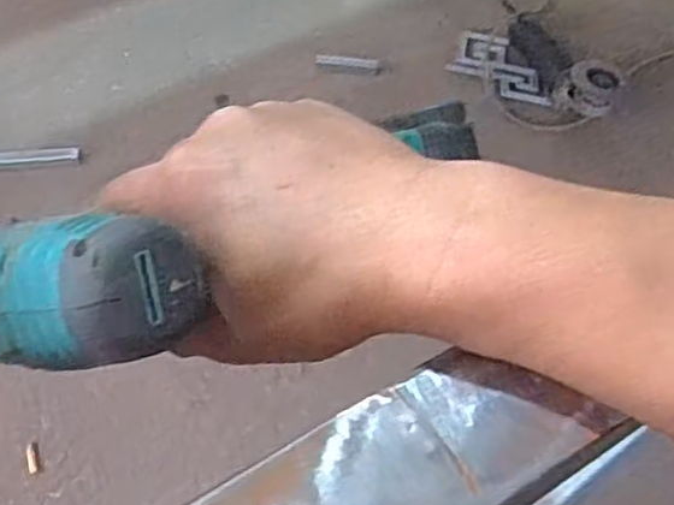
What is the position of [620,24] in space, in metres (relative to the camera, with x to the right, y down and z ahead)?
(0.666, -0.540, 1.939)

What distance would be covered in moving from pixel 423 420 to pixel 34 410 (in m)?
0.882

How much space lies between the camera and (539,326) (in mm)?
236

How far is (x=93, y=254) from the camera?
0.211 meters

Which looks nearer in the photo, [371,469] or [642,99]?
[371,469]

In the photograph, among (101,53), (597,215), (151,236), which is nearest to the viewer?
(151,236)

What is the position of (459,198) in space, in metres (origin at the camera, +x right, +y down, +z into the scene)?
(0.037, -0.016, 0.248)

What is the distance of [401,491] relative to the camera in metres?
0.236

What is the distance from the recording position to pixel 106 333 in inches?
8.37

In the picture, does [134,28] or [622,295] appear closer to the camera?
[622,295]

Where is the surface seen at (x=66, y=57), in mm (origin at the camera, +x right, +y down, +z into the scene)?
(-502, -364, 1437)

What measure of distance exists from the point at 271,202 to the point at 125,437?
81.1cm

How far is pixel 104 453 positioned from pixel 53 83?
0.726m

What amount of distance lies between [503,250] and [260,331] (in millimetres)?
79

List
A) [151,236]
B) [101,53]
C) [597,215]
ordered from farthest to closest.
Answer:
[101,53], [597,215], [151,236]

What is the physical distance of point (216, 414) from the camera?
38.29 inches

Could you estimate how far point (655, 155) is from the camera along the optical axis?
59.61 inches

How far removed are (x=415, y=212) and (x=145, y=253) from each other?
3.24 inches

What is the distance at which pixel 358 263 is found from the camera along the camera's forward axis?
245mm

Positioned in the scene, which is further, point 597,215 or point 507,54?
point 507,54

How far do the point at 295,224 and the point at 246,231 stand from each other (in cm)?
1.6

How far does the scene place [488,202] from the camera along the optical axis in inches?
9.66

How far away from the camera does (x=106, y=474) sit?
3.147 ft
